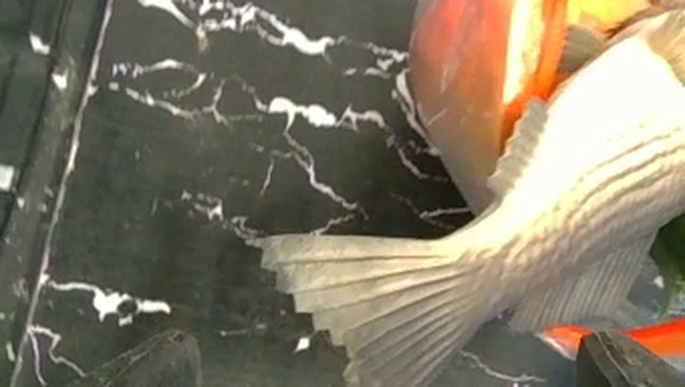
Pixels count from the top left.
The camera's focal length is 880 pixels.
Estimate depth: the pale toy fish at [585, 182].
Answer:
~192 millimetres
Find the depth of the surface at [19, 315].
Answer:
~301 millimetres
Estimate how far the pale toy fish at [585, 182] lies from the surface at [321, 150] in the physical scene.
Answer:
~189 millimetres
